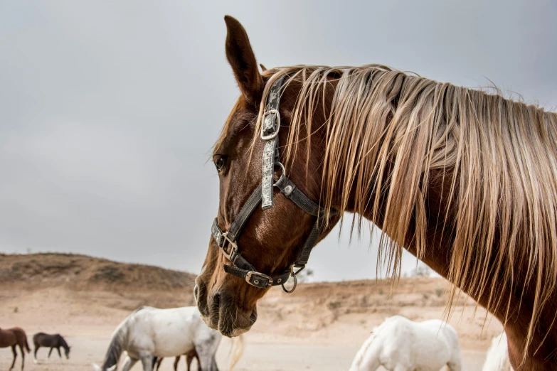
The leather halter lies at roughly one hundred twenty-three centimetres from the camera.
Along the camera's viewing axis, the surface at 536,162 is one hundred thirteen centimetres out.
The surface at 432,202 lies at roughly one hundred sixteen centimetres from the camera.
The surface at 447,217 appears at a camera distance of one hundred fourteen centimetres.
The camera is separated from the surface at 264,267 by one hundred thirty centimetres.
